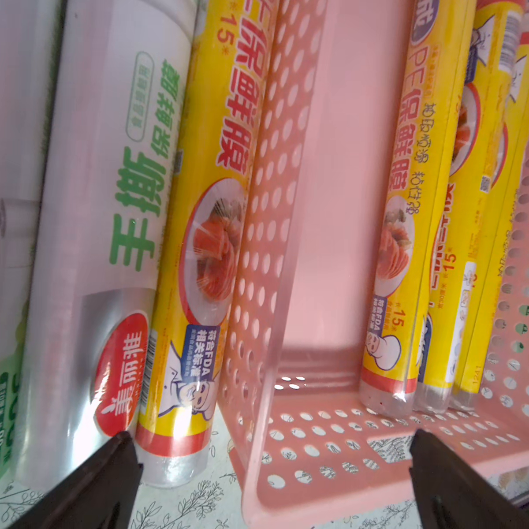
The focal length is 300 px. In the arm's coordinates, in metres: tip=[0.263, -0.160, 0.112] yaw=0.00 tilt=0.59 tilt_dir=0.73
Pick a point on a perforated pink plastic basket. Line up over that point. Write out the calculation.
Perforated pink plastic basket: pixel (313, 472)
Where the gripper would land: (254, 406)
Gap right in the image ≈ 0.032 m
Gap up in the image ≈ -0.043 m
Image right, in the arm's axes = (cos(yaw), sin(yaw)) = (cos(0.00), sin(0.00)) = (1.000, 0.000)
Image up, in the arm's axes = (-sin(yaw), cos(yaw)) = (0.000, 1.000)
Move = gap right × image right + gap up × image up = 0.032 × (1.000, 0.000) + (-0.043) × (0.000, 1.000) = (0.032, -0.043) m
Target = tip + move = (0.263, -0.160) + (0.032, -0.043) = (0.295, -0.203) m
Length of the move = √(0.032² + (-0.043)²) = 0.054 m
Lined up before the move (within 0.02 m)? 0.054 ≥ 0.02, so no
